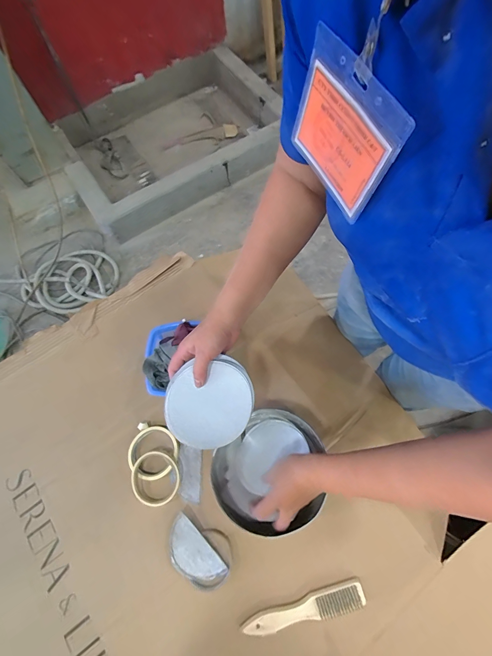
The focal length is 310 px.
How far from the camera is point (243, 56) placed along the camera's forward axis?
176.7 cm

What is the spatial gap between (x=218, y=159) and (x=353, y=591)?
61.48 inches

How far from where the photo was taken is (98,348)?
0.664m

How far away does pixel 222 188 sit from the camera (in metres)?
1.562

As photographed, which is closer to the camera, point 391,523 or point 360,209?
point 360,209

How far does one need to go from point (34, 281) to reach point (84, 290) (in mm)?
238

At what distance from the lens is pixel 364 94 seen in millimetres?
189

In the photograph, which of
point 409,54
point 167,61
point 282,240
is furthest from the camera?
point 167,61

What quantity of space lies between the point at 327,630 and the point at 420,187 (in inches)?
24.76

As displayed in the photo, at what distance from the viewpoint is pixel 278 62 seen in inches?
70.71

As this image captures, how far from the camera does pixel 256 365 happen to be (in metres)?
0.637

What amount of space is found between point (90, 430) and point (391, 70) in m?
0.689

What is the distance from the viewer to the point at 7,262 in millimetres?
1509

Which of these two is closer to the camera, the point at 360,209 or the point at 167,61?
the point at 360,209

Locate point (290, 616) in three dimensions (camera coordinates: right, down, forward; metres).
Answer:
(0.070, 0.450, 0.479)

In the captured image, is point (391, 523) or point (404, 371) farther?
point (404, 371)

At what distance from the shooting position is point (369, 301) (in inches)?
14.29

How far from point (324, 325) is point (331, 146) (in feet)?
1.914

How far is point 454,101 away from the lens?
153 millimetres

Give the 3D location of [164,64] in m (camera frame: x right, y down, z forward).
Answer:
(-0.419, -1.356, 1.578)

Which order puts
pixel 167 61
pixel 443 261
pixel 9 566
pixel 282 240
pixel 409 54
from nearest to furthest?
pixel 409 54 < pixel 443 261 < pixel 282 240 < pixel 9 566 < pixel 167 61

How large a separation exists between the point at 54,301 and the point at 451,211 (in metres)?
1.556

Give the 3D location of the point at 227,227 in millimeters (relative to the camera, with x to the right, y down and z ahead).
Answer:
(-89, -489, 1491)
